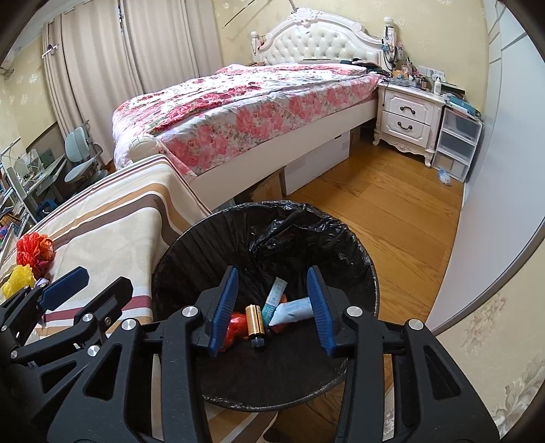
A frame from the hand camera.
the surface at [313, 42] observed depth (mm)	1585
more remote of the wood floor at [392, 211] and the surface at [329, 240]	wood floor at [392, 211]
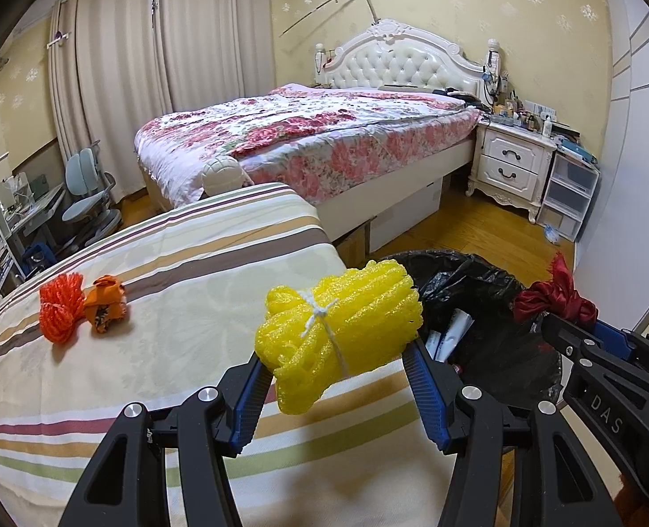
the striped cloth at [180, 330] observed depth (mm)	187
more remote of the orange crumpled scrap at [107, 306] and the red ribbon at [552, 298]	orange crumpled scrap
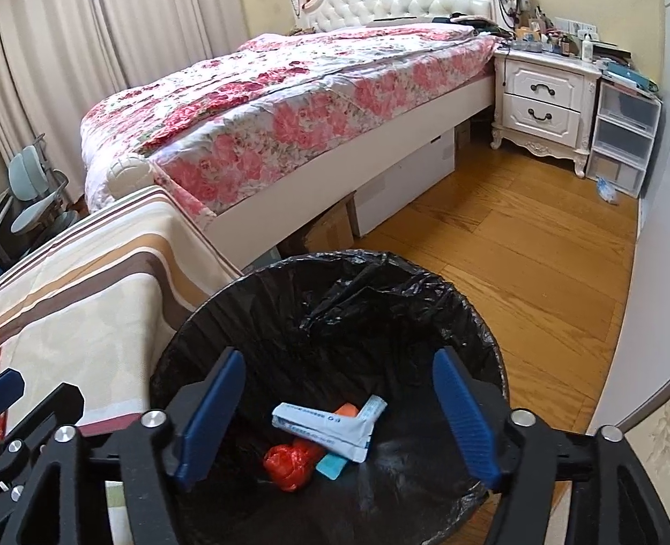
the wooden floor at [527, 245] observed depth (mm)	1023
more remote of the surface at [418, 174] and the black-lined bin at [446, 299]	surface at [418, 174]
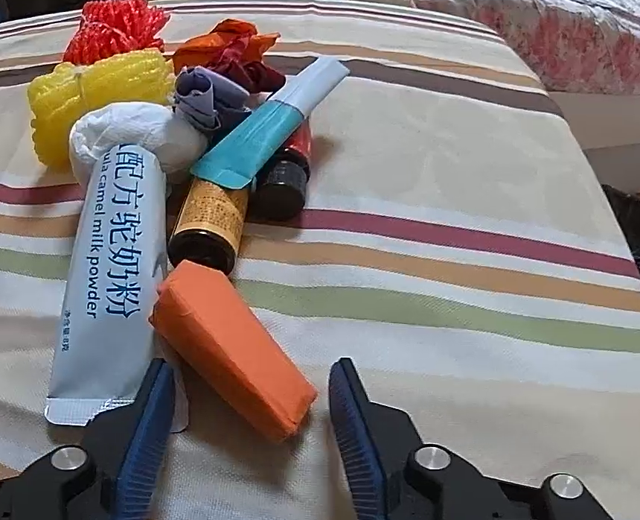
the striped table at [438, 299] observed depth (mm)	160
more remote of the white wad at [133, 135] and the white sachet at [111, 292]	white wad
